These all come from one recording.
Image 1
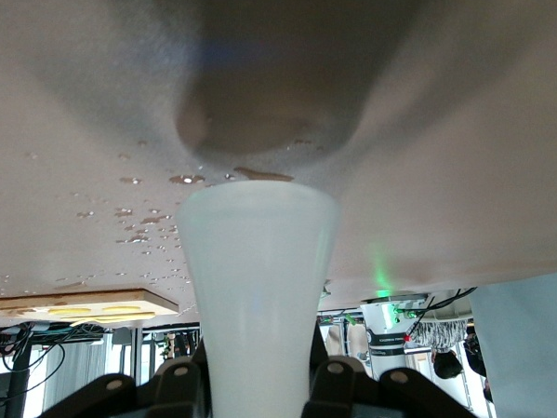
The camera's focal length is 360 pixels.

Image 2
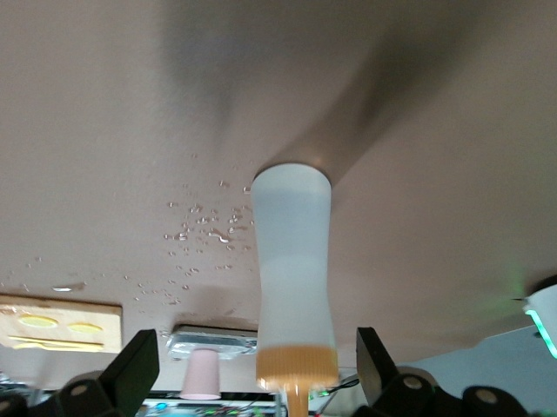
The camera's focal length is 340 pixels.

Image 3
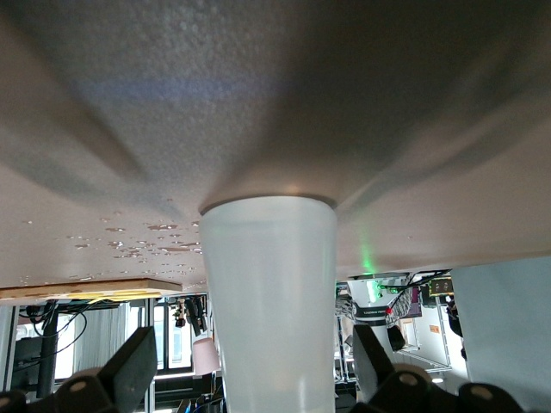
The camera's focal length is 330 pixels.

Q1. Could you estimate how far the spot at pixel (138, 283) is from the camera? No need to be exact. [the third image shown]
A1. 54 cm

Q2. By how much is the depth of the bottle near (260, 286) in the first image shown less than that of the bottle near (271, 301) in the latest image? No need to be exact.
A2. 2 cm

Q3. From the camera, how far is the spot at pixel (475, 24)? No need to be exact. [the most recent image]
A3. 6 cm

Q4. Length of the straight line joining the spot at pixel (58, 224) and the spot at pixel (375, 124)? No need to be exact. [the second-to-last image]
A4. 33 cm

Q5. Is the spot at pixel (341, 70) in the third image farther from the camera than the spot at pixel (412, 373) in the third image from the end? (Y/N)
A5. N

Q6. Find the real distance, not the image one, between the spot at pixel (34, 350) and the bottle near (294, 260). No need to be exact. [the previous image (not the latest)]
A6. 95 cm

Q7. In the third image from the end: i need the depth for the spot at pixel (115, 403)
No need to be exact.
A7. 10 cm

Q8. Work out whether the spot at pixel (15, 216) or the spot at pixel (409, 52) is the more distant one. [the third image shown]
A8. the spot at pixel (15, 216)

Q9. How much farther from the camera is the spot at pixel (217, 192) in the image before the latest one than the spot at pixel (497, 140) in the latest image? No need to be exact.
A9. 20 cm

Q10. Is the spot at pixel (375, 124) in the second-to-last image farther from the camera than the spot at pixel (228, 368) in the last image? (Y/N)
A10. Y

